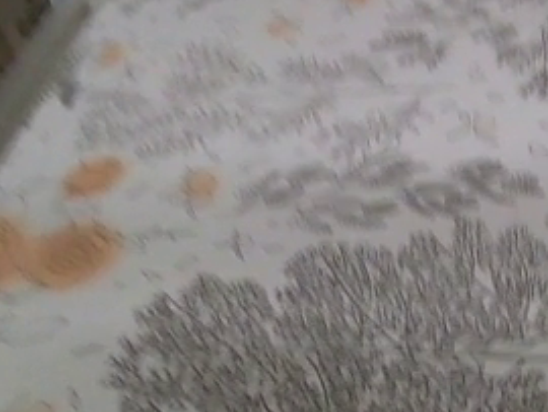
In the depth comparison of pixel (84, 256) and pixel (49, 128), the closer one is pixel (84, 256).
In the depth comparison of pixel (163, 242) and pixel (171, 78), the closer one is pixel (163, 242).
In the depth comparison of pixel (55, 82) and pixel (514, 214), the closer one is pixel (514, 214).
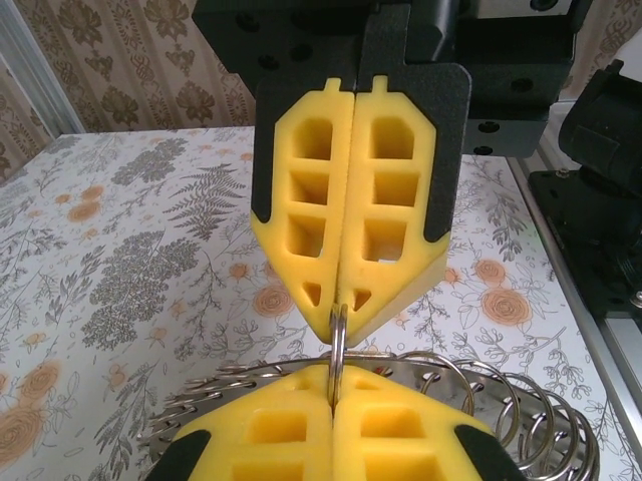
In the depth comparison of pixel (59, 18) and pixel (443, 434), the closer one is pixel (443, 434).
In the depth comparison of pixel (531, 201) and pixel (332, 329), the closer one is pixel (332, 329).
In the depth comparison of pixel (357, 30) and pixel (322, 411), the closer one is pixel (322, 411).
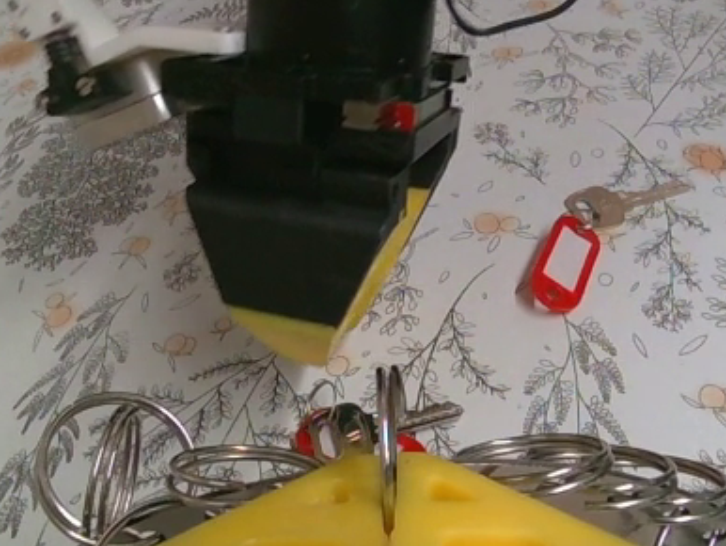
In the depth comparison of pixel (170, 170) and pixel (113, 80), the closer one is pixel (113, 80).
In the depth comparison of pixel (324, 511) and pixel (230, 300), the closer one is pixel (324, 511).
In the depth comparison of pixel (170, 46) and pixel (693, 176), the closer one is pixel (170, 46).
